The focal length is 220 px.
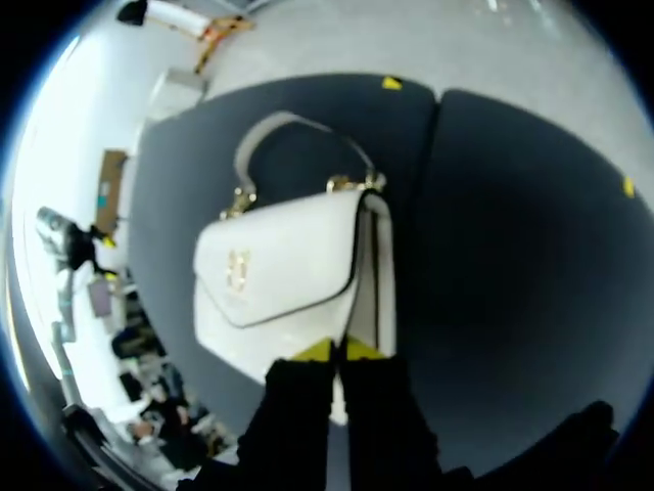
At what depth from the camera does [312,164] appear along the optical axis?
19.1 cm

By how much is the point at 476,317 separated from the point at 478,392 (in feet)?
0.242

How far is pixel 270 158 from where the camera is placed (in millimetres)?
214

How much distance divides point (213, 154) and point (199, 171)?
44 mm

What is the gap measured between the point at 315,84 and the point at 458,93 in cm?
14.8

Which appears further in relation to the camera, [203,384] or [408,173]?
[203,384]

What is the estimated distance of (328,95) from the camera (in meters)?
0.178

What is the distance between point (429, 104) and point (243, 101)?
0.838ft

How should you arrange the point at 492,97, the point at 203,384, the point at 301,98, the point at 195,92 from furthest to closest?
the point at 195,92 > the point at 203,384 > the point at 301,98 > the point at 492,97

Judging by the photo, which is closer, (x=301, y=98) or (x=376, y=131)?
(x=376, y=131)

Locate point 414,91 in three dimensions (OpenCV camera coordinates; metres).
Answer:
(0.067, -0.141, 0.141)

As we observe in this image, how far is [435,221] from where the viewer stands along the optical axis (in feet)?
0.480

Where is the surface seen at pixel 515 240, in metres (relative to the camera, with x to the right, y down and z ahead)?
(0.130, -0.010, 0.118)

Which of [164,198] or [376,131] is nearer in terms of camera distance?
[376,131]

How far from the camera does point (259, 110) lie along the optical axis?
0.732 feet

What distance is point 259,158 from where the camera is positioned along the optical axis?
0.222 meters

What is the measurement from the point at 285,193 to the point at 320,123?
7.9 centimetres

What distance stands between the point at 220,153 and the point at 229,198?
8.3 cm

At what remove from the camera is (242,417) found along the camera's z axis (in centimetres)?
28.9

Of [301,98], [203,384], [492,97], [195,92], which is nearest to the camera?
[492,97]

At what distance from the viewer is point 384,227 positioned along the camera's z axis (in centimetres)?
14.1

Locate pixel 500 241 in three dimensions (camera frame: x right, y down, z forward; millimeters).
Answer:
(118, -9, 124)

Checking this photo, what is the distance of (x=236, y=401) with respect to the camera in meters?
0.288
